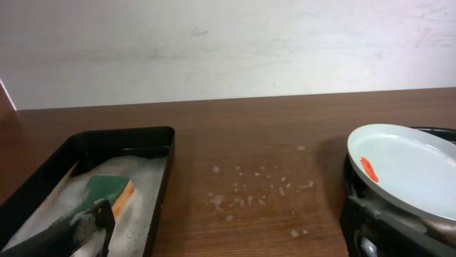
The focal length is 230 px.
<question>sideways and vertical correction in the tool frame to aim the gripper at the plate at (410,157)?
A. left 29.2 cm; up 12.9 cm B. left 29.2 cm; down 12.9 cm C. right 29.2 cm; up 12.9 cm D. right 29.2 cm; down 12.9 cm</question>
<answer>D</answer>
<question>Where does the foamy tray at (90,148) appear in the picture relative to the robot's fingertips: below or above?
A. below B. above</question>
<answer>B</answer>
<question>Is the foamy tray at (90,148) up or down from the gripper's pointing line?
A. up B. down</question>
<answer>B</answer>
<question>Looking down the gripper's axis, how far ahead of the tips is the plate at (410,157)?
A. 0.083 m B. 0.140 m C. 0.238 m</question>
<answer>C</answer>
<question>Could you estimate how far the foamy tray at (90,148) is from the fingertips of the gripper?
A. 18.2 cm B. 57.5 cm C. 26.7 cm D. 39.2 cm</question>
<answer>D</answer>
